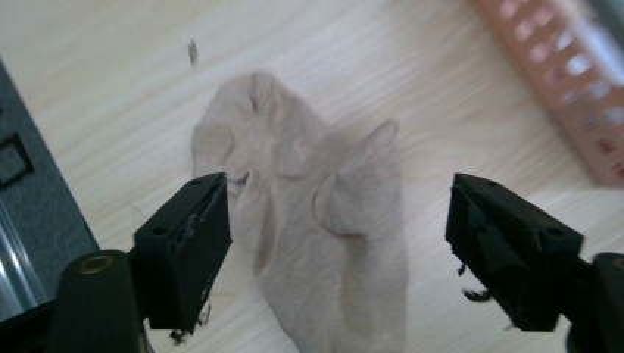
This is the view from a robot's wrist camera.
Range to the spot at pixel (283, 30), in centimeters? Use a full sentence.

Looking through the camera, the spot at pixel (283, 30) is about 20.1 cm away.

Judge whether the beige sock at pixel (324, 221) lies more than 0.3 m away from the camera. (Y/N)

N

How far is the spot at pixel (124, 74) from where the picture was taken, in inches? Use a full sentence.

The camera sees the spot at pixel (124, 74) at a depth of 8.0 in.

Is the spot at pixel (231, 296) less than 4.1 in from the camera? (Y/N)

N

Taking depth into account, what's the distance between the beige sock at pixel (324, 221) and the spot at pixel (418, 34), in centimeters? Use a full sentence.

The beige sock at pixel (324, 221) and the spot at pixel (418, 34) sit about 13.0 cm from each other.

